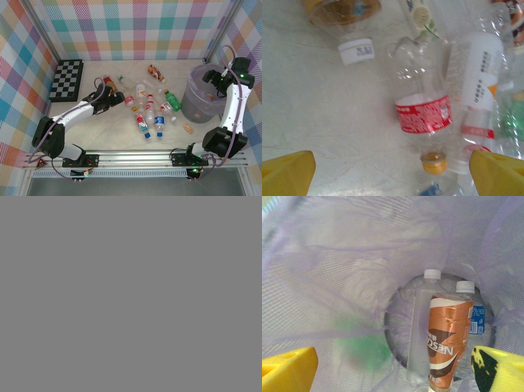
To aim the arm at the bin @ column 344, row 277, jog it 5.6 centimeters left and 0.8 centimeters up.
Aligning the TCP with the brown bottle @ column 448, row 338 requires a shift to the right.
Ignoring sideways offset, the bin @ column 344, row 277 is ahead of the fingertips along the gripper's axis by 10.5 centimeters.
